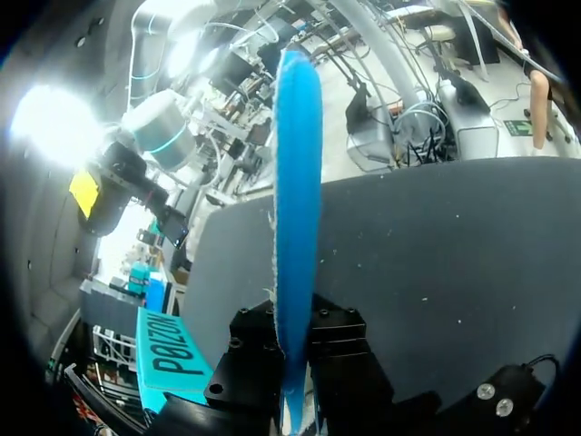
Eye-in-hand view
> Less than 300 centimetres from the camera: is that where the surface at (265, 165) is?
yes
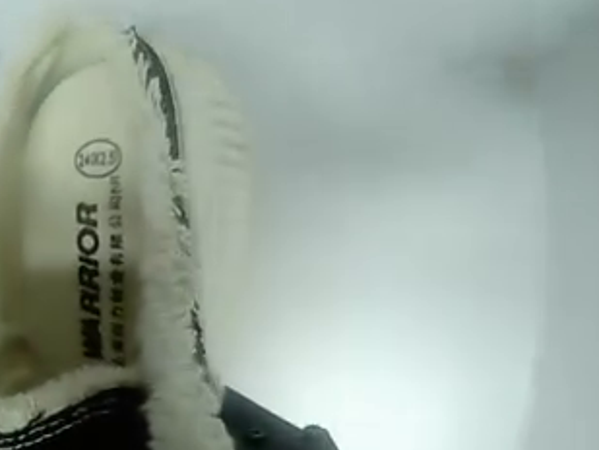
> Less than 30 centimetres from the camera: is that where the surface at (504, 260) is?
yes
